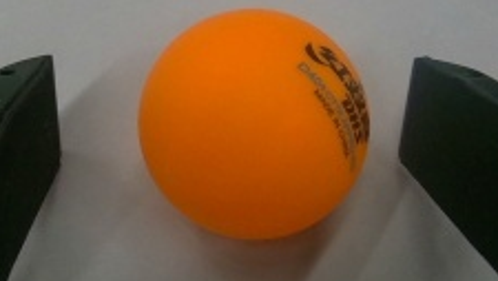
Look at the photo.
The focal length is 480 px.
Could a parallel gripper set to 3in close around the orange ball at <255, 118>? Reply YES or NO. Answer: YES
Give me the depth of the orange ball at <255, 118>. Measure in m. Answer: Approximately 0.070m
